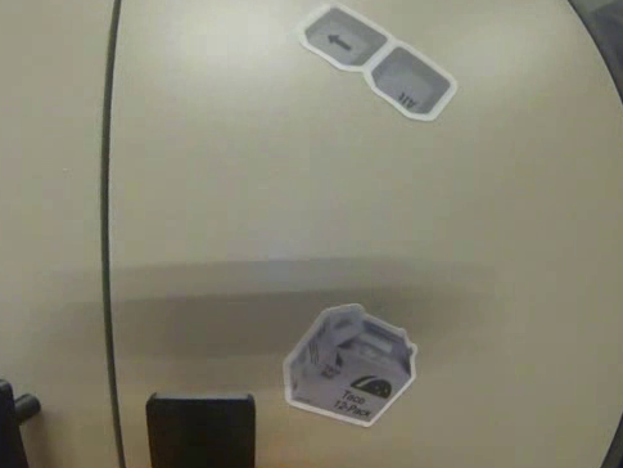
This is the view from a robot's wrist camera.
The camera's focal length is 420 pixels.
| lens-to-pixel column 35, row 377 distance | 6 inches |
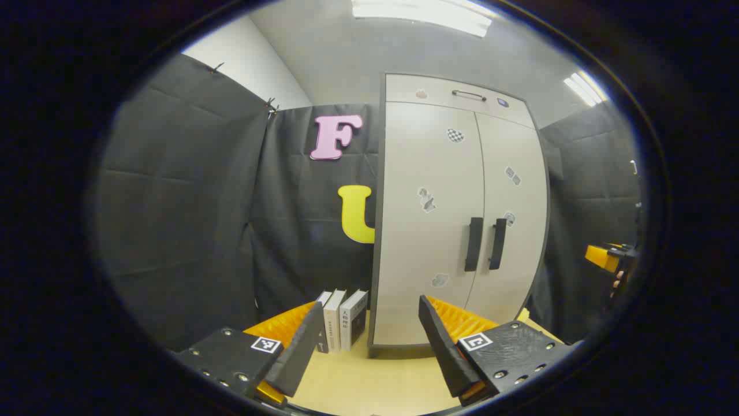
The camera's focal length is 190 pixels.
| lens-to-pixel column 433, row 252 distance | 16 inches |
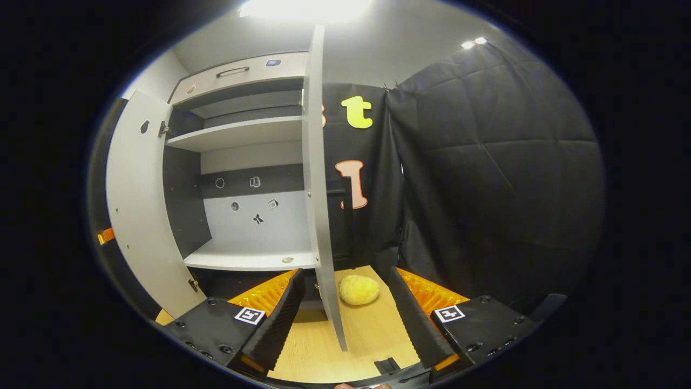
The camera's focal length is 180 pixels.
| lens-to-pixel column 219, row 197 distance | 22 inches |
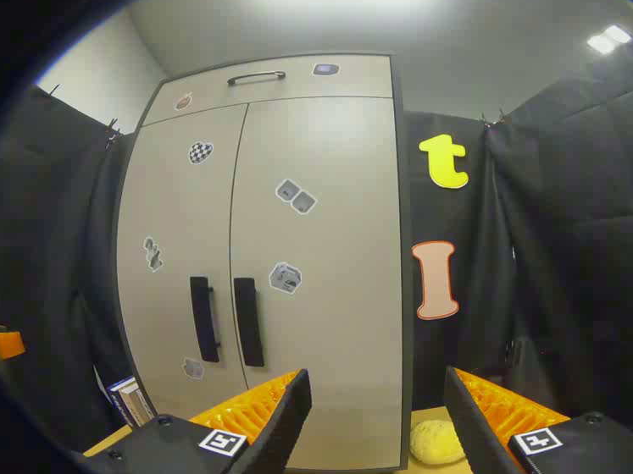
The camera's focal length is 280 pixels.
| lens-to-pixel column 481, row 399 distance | 3 inches |
